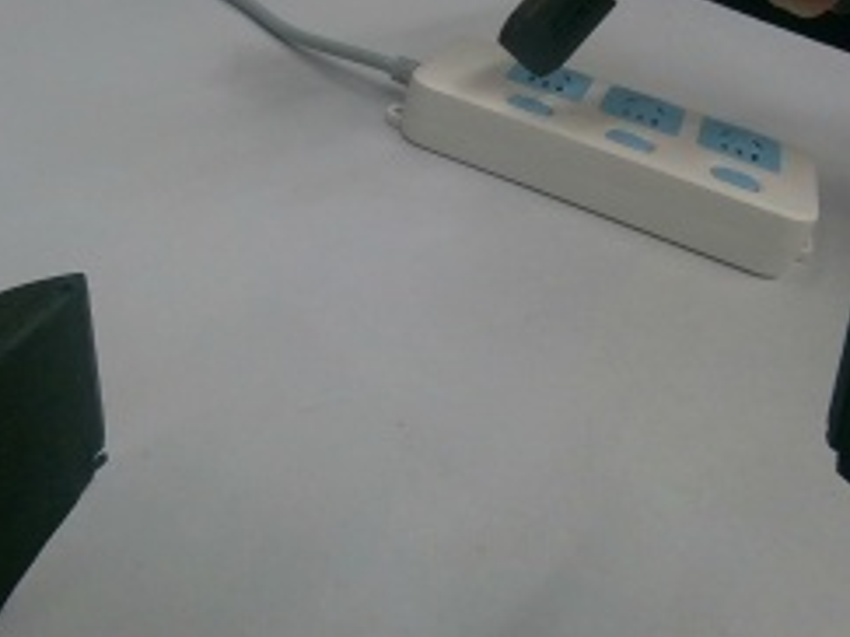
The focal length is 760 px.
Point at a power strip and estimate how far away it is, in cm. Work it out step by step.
Position in the image: (638, 159)
Edge pixels: (414, 74), (813, 224)
Apparent size = √((813 − 414)² + (224 − 74)²) = 426 px
True size ≈ 16.3 cm
Depth = focal length × true size / apparent size = 760 × 16.3 / 426 = 29.1 cm
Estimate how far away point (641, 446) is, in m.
0.212
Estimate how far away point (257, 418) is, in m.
0.198
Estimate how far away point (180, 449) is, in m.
0.186
